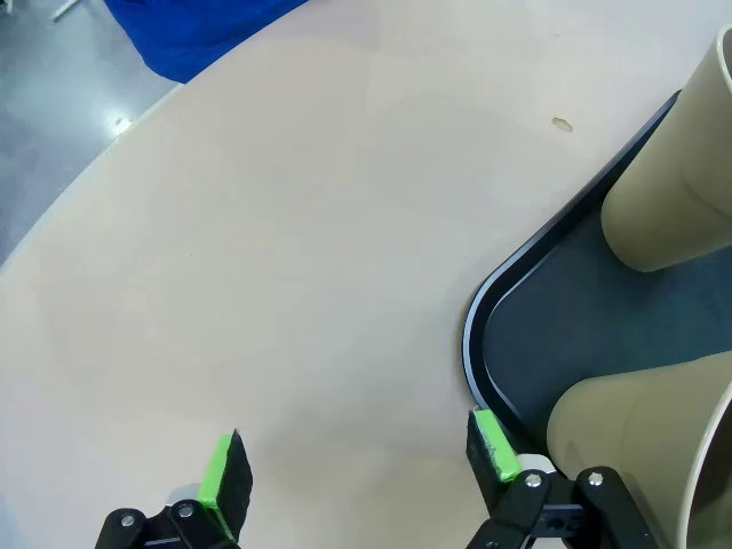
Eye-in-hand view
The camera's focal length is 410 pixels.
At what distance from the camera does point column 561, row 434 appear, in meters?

0.185 m

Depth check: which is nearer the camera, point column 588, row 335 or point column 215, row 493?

point column 215, row 493

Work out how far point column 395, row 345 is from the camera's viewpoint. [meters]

0.233 m

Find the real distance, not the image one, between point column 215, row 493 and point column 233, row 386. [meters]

0.145 m

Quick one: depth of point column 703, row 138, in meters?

0.118 m

